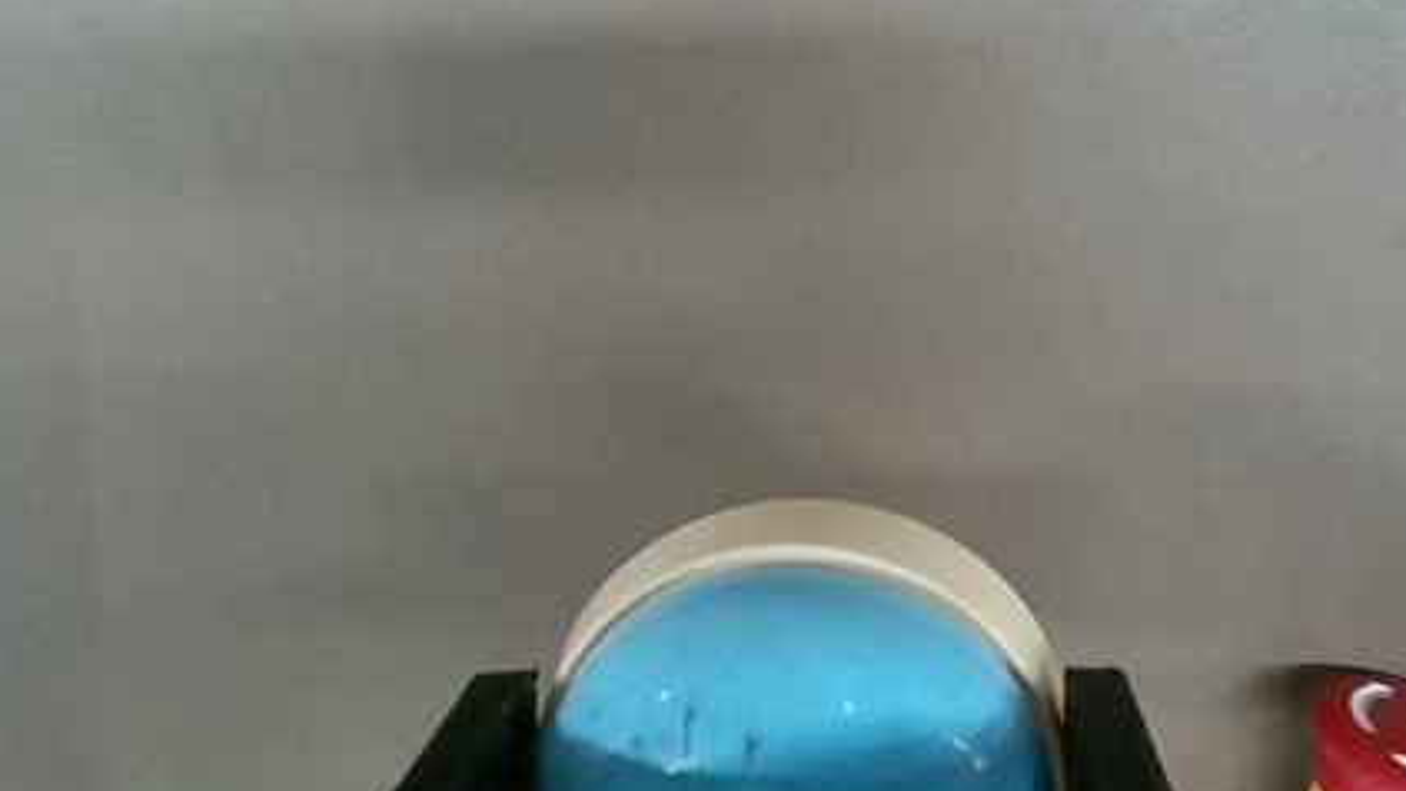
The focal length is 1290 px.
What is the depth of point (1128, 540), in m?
0.236
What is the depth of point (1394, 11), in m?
0.215
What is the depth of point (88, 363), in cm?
24.5
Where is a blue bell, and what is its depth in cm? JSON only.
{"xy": [799, 786], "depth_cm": 12.3}
